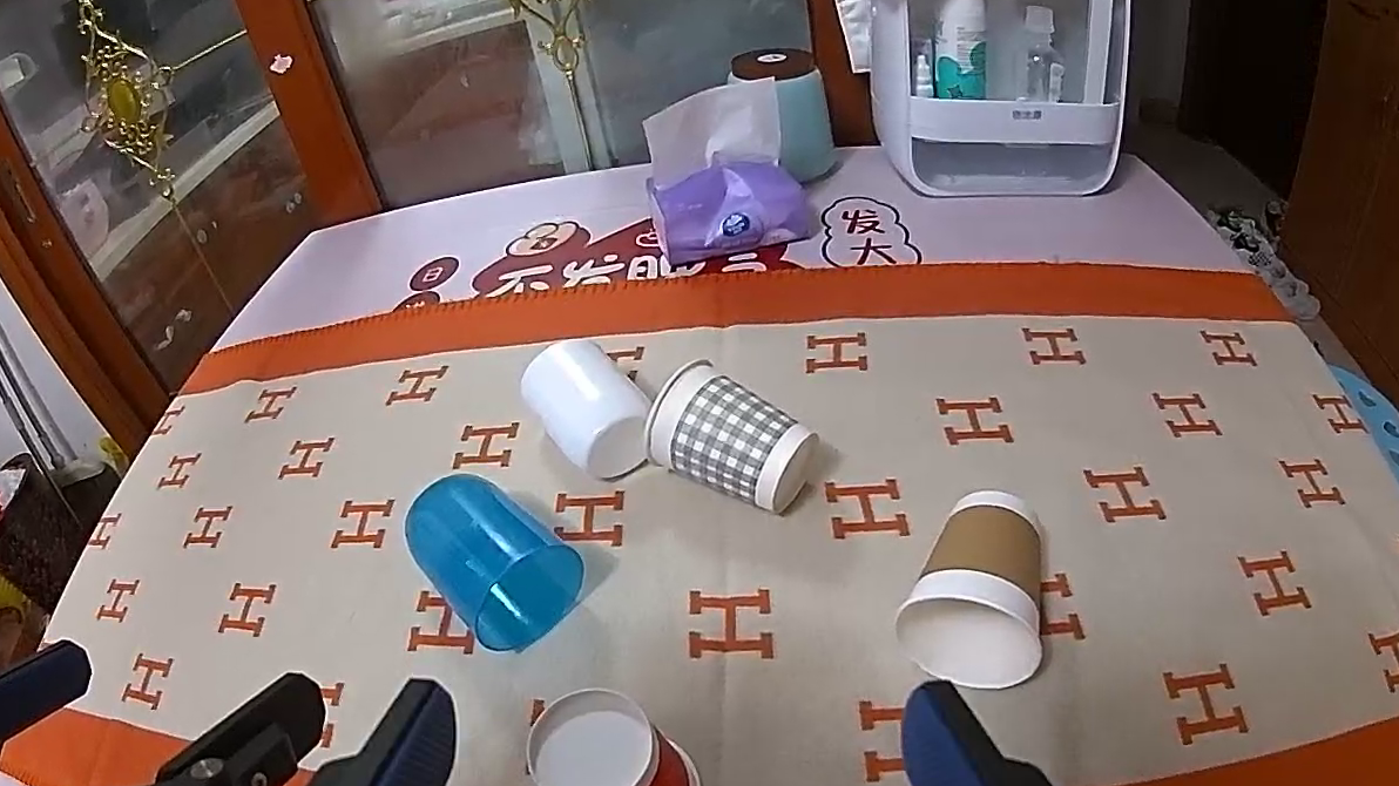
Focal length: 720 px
The brown paper cup at (x=992, y=587) stays put; if you carried the white cup at (x=588, y=406) there, would you move it right or left across the image?
(1) right
(2) left
(1) right
Looking at this image, is the blue plastic cup at (x=497, y=566) too wide for a gripper whose fingers open to 10 centimeters?
(1) No
(2) Yes
(1) No
In the frame, is the blue plastic cup at (x=497, y=566) to the right or to the left of the brown paper cup at (x=992, y=587)?
(1) right
(2) left
(2) left
The white cup at (x=588, y=406) stays put while the brown paper cup at (x=992, y=587) is moved to it. Is that move closer to the camera or farther from the camera?
(1) farther
(2) closer
(1) farther
Within the camera frame, is the brown paper cup at (x=992, y=587) situated up or down from the white cup at (x=588, y=406)?
(1) down
(2) up
(1) down
If the robot picked up the white cup at (x=588, y=406), which way would it have to carry it in the image to reach the blue plastic cup at (x=497, y=566), down or up?
(1) up
(2) down
(2) down
